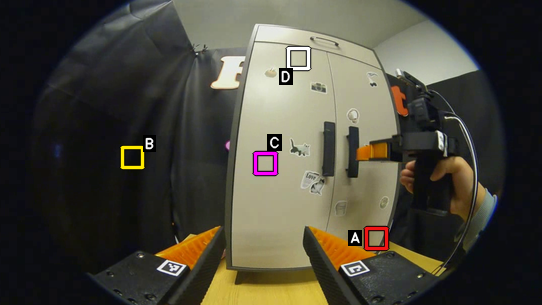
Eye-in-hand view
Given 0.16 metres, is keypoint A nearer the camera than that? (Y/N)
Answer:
N
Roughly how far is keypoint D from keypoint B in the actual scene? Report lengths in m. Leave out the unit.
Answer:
0.688
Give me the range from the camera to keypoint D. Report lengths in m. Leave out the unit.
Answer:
0.411
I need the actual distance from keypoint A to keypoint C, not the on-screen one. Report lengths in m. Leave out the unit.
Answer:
0.459
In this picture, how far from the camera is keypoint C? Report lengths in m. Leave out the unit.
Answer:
0.366
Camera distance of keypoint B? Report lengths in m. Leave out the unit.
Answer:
0.428
